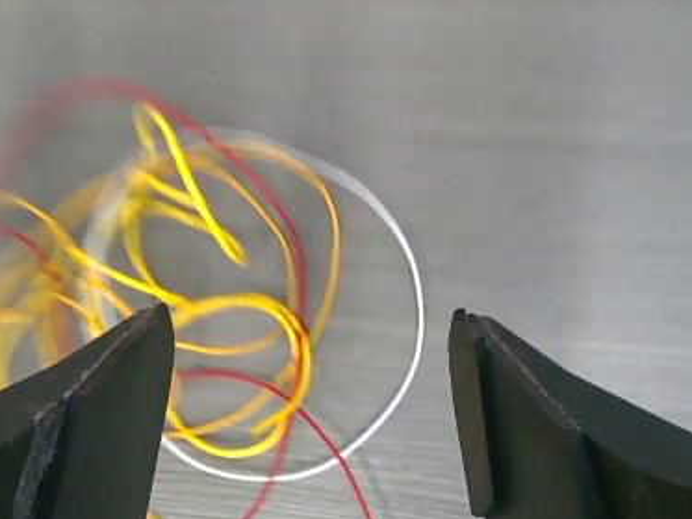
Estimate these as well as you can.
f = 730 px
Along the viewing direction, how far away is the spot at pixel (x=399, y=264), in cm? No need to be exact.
31 cm.
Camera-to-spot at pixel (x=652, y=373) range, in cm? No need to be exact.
30 cm.
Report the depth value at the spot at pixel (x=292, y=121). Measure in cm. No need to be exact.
31 cm.
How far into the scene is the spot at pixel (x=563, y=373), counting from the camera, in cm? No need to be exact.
11 cm.
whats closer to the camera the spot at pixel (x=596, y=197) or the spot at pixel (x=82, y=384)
The spot at pixel (x=82, y=384).
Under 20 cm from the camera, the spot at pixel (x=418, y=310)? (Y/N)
N.
